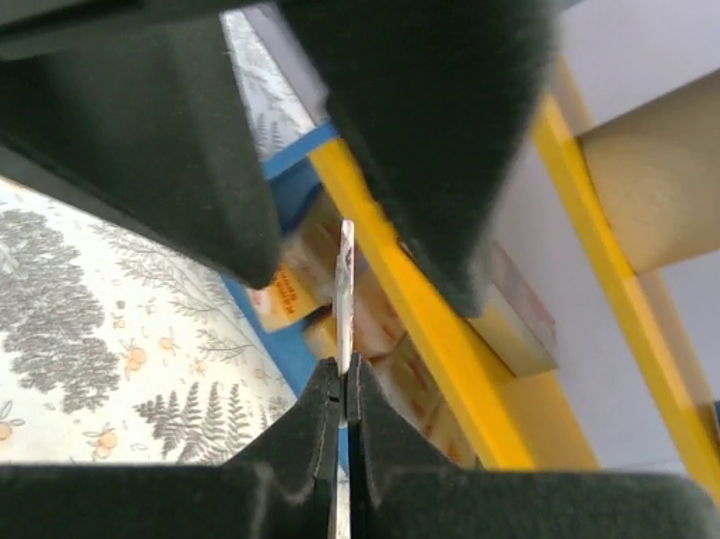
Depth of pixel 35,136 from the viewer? 9 centimeters
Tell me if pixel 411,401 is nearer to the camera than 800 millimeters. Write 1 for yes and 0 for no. 1
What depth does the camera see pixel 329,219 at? 48 centimeters
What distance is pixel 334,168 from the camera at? 37 centimeters
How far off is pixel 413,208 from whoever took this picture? 7 centimeters
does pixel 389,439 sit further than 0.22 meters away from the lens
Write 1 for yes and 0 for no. 0
